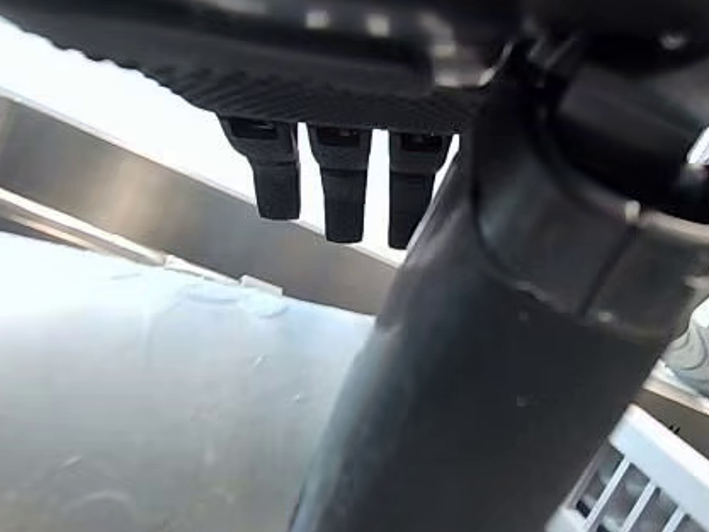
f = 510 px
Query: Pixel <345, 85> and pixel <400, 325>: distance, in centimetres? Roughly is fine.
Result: roughly 3 centimetres
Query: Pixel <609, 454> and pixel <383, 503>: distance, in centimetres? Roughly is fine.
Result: roughly 25 centimetres
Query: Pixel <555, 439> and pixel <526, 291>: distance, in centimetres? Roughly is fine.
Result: roughly 2 centimetres
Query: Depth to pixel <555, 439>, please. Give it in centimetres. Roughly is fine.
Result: roughly 7 centimetres
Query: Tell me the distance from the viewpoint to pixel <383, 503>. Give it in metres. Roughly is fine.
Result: roughly 0.08 metres
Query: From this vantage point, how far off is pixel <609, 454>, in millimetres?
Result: roughly 276 millimetres
